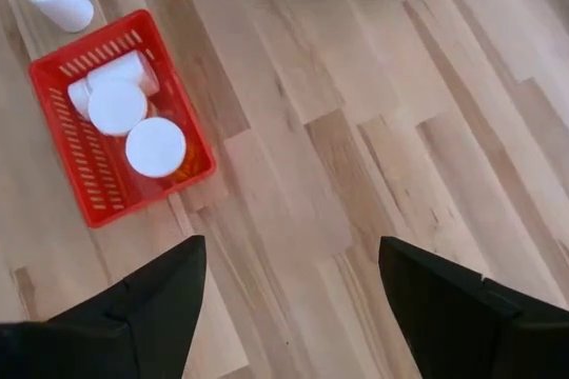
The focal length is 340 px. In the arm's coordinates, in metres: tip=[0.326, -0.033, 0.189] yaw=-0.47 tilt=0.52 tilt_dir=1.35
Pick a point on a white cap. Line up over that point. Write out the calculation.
White cap: pixel (155, 142)
Going straight down, the gripper lands at: (307, 242)
Gap right in the image ~ -0.110 m
Gap up in the image ~ 0.073 m
Image right, in the arm's axes = (cos(yaw), sin(yaw)) = (cos(-0.47), sin(-0.47)) = (0.892, -0.453)
Image up, in the arm's axes = (-sin(yaw), cos(yaw)) = (0.453, 0.892)
Move = gap right * image right + gap up * image up = -0.110 * (0.892, -0.453) + 0.073 * (0.453, 0.892) = (-0.065, 0.115) m
Goal = tip + move = (0.326, -0.033) + (-0.065, 0.115) = (0.261, 0.082) m
Distance to move = sqrt((-0.065)**2 + 0.115**2) = 0.132 m
Lined up already (within 0.02 m)? 0.132 >= 0.02, so no
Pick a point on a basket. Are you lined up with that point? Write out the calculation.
Basket: pixel (115, 191)
Going straight down, the gripper lands at: (307, 242)
Gap right in the image ~ -0.175 m
Gap up in the image ~ 0.046 m
Image right, in the arm's axes = (cos(yaw), sin(yaw)) = (cos(-0.47), sin(-0.47)) = (0.892, -0.453)
Image up, in the arm's axes = (-sin(yaw), cos(yaw)) = (0.453, 0.892)
Move = gap right * image right + gap up * image up = -0.175 * (0.892, -0.453) + 0.046 * (0.453, 0.892) = (-0.135, 0.120) m
Goal = tip + move = (0.326, -0.033) + (-0.135, 0.120) = (0.191, 0.087) m
Distance to move = sqrt((-0.135)**2 + 0.120**2) = 0.181 m
Lined up (within 0.02 m)? 0.181 >= 0.02, so no
